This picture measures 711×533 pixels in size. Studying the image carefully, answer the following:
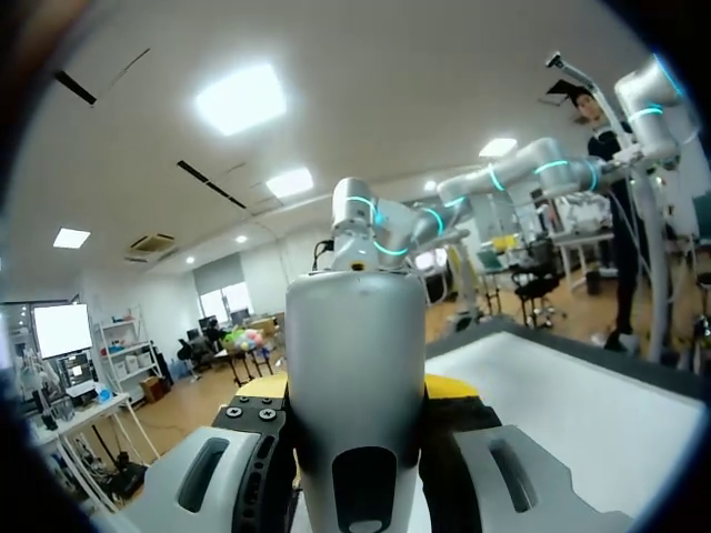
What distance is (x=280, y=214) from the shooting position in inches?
155.45

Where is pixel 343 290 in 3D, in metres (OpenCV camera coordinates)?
(-0.005, 0.005, 0.073)

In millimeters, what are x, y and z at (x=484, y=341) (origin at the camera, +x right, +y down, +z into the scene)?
(392, 212, 650)

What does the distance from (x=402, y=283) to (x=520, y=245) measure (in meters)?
5.216

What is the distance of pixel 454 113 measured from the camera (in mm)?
2227

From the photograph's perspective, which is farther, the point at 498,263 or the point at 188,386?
the point at 188,386

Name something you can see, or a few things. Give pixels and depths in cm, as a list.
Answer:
- probe [356, 366]: 7.0 cm

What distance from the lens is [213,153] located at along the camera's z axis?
1771 mm

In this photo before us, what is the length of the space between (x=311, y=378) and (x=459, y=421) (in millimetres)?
52

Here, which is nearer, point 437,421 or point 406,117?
point 437,421

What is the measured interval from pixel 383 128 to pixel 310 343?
2.912 meters

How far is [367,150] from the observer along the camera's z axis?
2840 millimetres

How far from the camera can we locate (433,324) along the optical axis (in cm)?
327.3

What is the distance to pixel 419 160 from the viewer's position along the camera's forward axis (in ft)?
11.342

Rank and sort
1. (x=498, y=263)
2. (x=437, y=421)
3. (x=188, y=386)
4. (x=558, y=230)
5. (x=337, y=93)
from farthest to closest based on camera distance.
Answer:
(x=558, y=230)
(x=188, y=386)
(x=498, y=263)
(x=337, y=93)
(x=437, y=421)

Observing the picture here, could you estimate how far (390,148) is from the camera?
2912mm

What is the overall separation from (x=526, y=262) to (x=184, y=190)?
379.8 centimetres

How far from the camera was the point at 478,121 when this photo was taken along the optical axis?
2443mm
